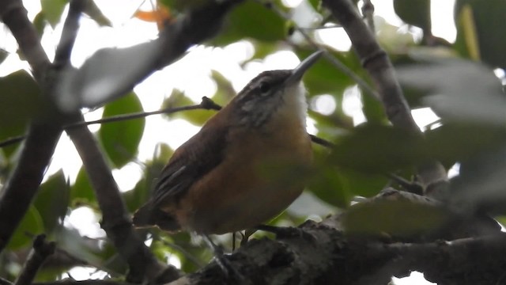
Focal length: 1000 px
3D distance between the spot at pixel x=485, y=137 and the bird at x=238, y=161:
30.9 cm
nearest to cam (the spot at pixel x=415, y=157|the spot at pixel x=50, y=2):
The spot at pixel x=415, y=157
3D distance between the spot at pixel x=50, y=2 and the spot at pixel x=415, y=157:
28.7 cm
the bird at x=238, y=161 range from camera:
53.3 cm
